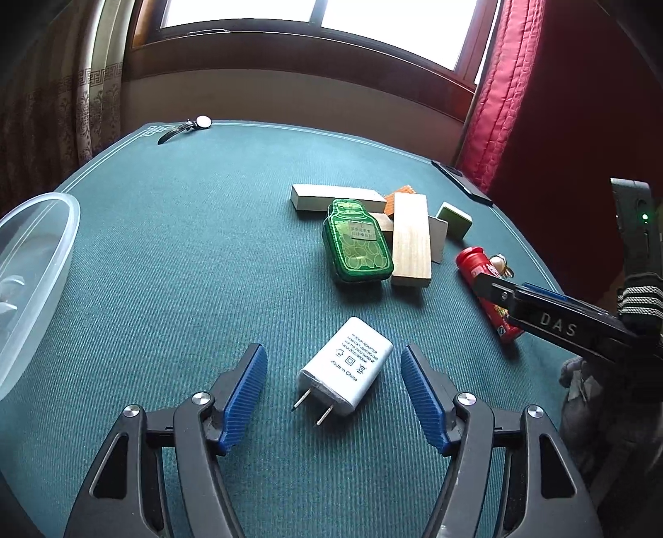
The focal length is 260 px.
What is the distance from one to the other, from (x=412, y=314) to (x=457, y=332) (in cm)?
4.1

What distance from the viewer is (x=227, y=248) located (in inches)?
6.95

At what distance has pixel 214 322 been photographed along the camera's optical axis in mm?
135

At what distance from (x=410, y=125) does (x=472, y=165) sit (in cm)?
21.8

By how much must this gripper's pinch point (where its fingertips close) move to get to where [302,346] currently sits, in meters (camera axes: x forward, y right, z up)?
(0.010, -0.016, -0.003)

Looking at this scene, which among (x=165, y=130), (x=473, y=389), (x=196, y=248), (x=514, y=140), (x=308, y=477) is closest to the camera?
(x=308, y=477)

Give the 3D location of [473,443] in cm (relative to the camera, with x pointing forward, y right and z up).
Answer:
(5.3, 4.0, -4.7)

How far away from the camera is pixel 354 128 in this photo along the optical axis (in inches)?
24.48

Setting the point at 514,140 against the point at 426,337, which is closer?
the point at 426,337

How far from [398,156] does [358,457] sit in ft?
1.678

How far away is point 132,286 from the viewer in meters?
0.133

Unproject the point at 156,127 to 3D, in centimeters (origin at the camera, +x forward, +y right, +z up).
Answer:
(37.0, -37.0, 32.4)

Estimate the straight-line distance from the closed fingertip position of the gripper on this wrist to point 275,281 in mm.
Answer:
62

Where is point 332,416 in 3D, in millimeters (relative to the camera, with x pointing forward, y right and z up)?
(116, 1, -69)

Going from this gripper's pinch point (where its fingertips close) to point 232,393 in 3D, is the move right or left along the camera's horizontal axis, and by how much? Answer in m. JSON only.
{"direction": "left", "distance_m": 0.034}

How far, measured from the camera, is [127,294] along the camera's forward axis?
0.420ft

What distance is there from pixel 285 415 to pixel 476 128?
73.1cm

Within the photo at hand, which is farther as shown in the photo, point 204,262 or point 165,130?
point 165,130

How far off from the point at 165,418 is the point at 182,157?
32.9 centimetres

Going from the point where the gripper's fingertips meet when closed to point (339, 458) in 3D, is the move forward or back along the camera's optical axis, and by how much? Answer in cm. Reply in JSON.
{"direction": "back", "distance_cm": 2.9}

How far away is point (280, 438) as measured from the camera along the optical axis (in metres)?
0.102

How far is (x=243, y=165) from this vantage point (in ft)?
0.905

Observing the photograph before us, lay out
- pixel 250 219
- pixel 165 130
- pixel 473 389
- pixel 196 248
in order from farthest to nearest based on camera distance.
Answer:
pixel 165 130 → pixel 250 219 → pixel 196 248 → pixel 473 389

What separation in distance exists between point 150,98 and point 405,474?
0.922m

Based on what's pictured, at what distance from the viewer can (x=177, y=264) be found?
15.6 centimetres

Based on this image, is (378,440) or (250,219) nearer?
(378,440)

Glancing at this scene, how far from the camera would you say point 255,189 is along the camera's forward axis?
0.242 m
